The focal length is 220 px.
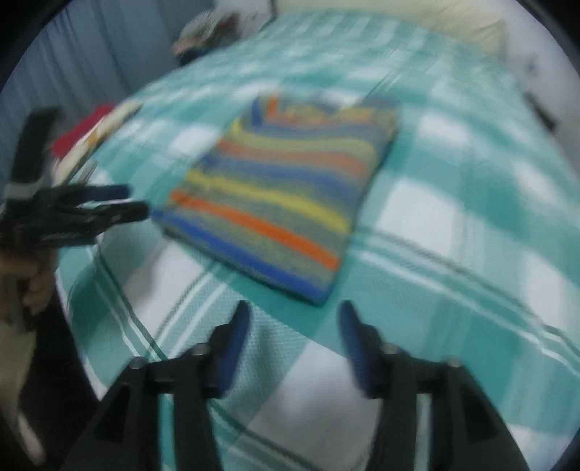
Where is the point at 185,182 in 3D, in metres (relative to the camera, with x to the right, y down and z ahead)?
(-0.109, -0.068, 0.201)

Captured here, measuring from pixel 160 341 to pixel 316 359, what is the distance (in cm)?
11.9

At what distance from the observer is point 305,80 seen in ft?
1.11

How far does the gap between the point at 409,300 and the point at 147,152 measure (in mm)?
419

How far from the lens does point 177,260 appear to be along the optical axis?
17.9 cm

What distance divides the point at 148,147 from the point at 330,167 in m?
0.35

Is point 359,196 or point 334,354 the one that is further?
point 359,196

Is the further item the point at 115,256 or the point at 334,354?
the point at 115,256

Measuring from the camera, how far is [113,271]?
18.4 centimetres

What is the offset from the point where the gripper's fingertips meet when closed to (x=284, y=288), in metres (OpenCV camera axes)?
(-0.007, -0.011, 0.016)

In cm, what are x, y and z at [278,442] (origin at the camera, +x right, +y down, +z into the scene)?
(-0.9, 11.7, 9.9)

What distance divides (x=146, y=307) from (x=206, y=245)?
8.0cm

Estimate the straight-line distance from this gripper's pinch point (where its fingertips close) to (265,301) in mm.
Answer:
30

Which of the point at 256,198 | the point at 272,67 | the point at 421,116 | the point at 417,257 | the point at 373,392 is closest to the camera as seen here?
the point at 373,392

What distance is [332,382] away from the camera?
11.7 cm

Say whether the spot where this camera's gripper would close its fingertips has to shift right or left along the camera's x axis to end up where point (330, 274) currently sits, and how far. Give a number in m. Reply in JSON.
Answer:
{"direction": "right", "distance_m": 0.023}

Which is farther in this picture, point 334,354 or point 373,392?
point 334,354

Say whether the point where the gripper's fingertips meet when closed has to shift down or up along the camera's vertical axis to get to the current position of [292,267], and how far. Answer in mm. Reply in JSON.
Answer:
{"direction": "up", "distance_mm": 25}

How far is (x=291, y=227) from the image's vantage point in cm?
15.2

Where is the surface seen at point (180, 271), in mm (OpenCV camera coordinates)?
(-95, 19, 173)

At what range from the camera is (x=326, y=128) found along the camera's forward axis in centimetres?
21.2

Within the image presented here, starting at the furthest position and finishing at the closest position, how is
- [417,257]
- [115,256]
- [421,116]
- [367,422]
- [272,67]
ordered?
1. [272,67]
2. [421,116]
3. [115,256]
4. [417,257]
5. [367,422]

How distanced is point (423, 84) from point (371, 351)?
471 millimetres

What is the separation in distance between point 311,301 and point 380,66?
0.54 meters

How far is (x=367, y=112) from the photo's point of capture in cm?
20.9

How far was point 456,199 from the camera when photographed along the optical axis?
0.539ft

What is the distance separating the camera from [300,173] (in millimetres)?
169
